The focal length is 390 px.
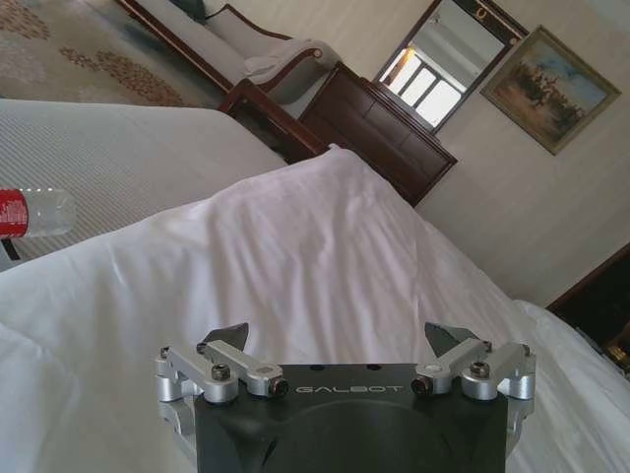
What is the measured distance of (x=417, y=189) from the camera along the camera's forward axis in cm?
304.1

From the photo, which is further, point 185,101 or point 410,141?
point 410,141

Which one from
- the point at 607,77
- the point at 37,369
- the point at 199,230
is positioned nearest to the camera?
the point at 37,369

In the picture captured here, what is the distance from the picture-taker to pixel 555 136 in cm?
313.6

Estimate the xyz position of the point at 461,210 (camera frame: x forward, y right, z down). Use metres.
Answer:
(3.457, 1.286, -0.275)

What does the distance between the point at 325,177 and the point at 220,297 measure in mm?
724

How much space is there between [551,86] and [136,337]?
11.935 ft

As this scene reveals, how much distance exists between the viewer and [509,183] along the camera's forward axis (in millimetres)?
3314

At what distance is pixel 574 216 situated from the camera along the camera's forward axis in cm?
327.2

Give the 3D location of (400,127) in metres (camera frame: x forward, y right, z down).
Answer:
(2.950, 0.632, -0.865)

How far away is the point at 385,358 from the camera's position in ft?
1.723

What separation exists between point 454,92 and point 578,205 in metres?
1.417

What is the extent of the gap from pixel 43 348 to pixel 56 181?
50.5 cm

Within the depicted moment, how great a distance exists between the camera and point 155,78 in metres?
2.661

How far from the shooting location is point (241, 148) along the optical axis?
134.3 centimetres

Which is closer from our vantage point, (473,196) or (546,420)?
(546,420)

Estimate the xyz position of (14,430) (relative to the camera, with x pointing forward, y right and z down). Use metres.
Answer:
(0.194, -0.153, 0.095)

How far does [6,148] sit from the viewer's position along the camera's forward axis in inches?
24.35

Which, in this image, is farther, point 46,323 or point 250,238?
point 250,238

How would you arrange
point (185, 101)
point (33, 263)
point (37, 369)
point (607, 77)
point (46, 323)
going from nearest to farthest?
point (37, 369) → point (46, 323) → point (33, 263) → point (185, 101) → point (607, 77)

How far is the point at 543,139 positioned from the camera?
316.2cm

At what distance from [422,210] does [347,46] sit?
5.120ft

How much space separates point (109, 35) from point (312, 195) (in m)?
2.729
